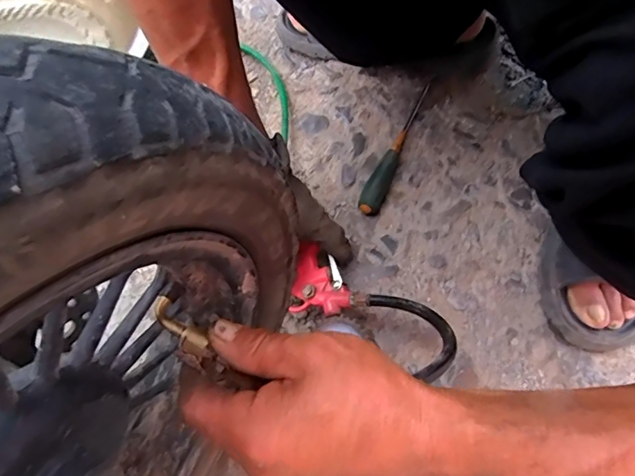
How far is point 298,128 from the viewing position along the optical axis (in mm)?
614

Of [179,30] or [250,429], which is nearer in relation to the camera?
[250,429]

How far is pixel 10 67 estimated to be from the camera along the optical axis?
5.43 inches

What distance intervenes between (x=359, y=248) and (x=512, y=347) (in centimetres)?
18.9

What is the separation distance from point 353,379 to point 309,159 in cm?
40.2

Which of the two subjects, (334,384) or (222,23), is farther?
(222,23)

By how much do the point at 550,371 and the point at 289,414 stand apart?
348 mm

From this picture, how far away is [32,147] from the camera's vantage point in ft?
0.423

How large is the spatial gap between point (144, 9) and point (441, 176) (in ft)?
1.154

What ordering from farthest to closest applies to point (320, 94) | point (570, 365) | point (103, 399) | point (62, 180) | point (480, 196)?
1. point (320, 94)
2. point (480, 196)
3. point (570, 365)
4. point (103, 399)
5. point (62, 180)

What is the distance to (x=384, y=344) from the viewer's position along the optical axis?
0.493 m

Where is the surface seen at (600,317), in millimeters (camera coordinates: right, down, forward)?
(276, 78, 461)

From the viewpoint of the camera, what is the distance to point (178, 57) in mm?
360

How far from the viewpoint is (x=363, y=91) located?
62.3 cm

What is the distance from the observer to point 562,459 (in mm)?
215

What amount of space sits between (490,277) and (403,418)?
0.330m

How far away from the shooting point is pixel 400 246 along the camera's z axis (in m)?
0.530

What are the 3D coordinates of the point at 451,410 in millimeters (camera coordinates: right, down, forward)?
(64, 82, 230)

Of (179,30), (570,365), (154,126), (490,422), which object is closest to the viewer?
(154,126)

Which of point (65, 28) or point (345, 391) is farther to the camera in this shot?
point (65, 28)

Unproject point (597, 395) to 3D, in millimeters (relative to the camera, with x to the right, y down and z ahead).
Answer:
(143, 80, 240)

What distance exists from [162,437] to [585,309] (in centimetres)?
39.6

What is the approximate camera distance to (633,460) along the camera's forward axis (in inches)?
8.35
